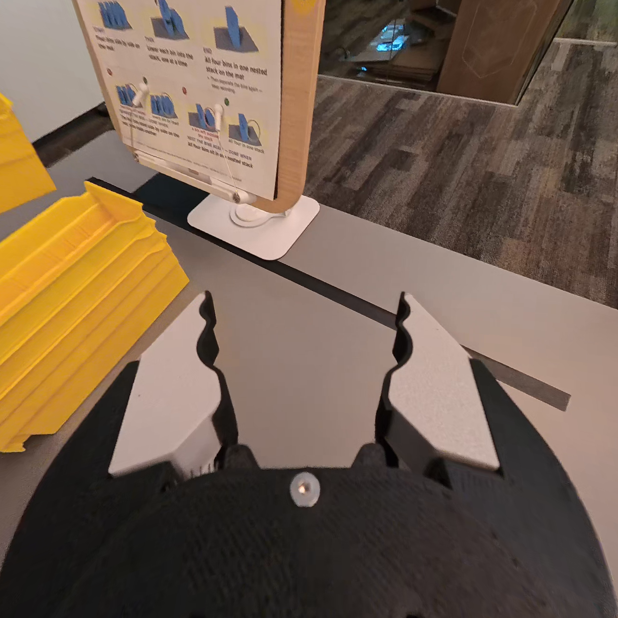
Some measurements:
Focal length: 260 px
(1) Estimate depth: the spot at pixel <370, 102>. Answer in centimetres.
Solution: 207.2 cm
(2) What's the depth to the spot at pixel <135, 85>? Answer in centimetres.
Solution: 32.6 cm
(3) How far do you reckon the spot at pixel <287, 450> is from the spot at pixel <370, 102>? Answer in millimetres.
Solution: 2585 mm
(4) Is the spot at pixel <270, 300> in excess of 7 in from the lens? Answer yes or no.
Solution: yes
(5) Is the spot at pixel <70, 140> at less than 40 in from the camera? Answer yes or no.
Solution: no
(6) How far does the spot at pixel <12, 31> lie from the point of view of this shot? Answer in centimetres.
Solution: 178.9 cm
